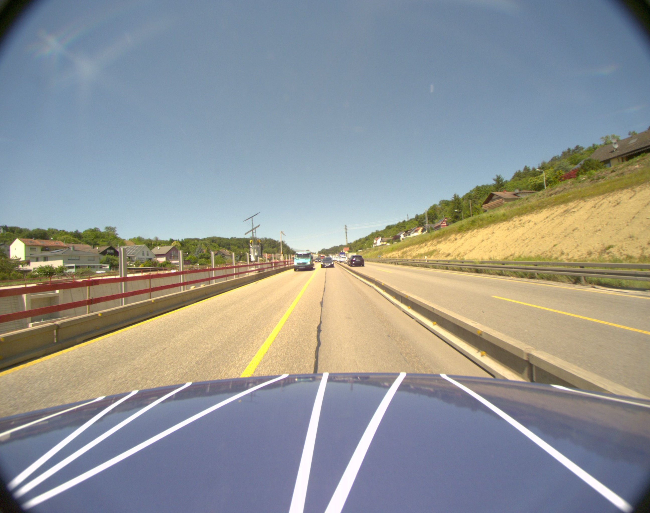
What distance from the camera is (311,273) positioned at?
21997 millimetres

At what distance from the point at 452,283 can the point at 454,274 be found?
5.32 m

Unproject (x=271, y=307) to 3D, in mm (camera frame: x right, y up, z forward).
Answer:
(-1859, -1646, 7806)

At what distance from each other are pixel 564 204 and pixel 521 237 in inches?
188

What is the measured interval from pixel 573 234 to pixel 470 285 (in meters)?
11.0

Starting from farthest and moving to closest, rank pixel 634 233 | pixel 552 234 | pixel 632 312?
pixel 552 234 > pixel 634 233 > pixel 632 312

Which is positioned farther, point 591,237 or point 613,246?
point 591,237

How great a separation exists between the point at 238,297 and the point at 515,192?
94516 mm

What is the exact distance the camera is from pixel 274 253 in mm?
47609

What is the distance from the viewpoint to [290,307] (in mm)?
7560

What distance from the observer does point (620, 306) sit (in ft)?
20.8

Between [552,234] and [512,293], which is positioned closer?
[512,293]

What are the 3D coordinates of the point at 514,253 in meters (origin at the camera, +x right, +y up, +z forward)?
(15.10, 0.41, 18.28)

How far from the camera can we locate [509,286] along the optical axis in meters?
10.4

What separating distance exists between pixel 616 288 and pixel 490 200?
3344 inches

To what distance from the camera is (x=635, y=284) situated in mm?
7333

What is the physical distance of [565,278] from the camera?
9.49 meters

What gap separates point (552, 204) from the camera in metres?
21.5

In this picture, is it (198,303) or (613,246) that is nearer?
(198,303)

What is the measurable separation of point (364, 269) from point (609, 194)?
19.7m

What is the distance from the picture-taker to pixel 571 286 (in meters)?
9.53

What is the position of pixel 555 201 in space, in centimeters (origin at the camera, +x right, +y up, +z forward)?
(2170, 545, 2161)

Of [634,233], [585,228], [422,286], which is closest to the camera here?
[422,286]
